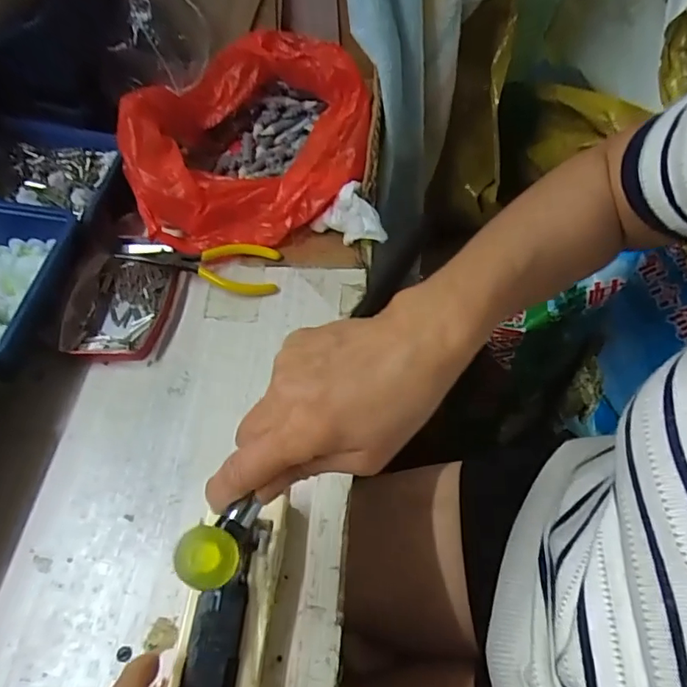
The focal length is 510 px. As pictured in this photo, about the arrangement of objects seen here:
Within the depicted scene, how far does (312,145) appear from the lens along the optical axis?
453mm

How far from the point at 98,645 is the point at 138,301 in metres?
0.24

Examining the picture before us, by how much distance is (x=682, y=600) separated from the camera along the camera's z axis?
0.597ft

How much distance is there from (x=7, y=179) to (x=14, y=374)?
7.93 inches

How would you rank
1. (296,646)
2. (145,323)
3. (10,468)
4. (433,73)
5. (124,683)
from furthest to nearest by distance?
1. (433,73)
2. (145,323)
3. (10,468)
4. (296,646)
5. (124,683)

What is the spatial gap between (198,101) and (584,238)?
39.6 cm

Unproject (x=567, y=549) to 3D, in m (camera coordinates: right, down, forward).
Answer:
(0.125, 0.115, 0.286)

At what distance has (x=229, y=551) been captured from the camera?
0.687ft

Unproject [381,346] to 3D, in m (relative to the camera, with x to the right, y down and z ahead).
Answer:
(0.017, 0.001, 0.233)

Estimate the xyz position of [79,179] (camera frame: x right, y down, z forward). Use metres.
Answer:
(-0.238, -0.148, 0.461)

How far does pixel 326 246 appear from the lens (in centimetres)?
45.1

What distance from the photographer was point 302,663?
27.3 cm

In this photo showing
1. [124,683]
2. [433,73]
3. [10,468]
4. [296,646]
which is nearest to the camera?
[124,683]

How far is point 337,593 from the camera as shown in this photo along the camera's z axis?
29.3cm

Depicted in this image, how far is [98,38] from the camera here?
0.46 metres

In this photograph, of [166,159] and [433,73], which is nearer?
[166,159]

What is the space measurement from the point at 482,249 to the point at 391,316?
72 mm

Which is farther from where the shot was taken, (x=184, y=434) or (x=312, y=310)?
(x=312, y=310)

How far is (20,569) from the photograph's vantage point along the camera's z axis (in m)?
0.31

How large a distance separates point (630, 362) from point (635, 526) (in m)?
0.63

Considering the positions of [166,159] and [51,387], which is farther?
[166,159]

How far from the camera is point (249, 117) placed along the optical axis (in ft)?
1.75

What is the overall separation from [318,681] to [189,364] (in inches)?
8.87
